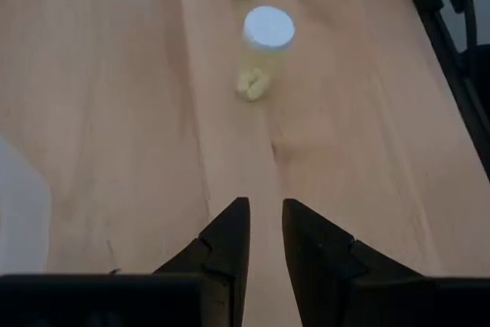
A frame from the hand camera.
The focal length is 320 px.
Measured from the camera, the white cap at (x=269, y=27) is 16.2 cm away.
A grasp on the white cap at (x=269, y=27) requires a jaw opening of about 2.5 cm.
